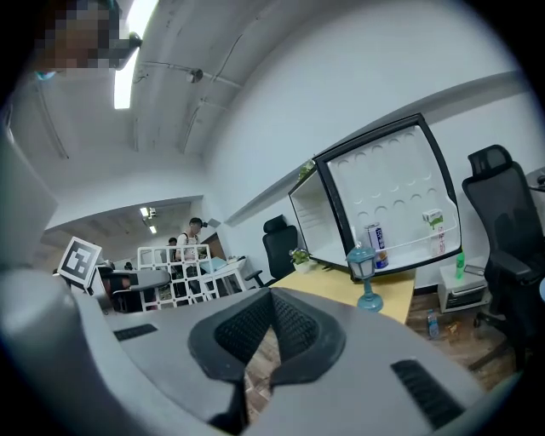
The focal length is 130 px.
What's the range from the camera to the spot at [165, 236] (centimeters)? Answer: Close to 369.0 cm.
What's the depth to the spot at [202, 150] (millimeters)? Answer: Maybe 2373 mm.
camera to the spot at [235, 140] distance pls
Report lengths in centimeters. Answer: Roughly 160.3 cm.
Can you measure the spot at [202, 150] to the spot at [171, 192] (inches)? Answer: About 46.2 in, straight-line.
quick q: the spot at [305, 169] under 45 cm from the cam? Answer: No.
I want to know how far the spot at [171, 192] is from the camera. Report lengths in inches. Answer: About 74.3 in from the camera.
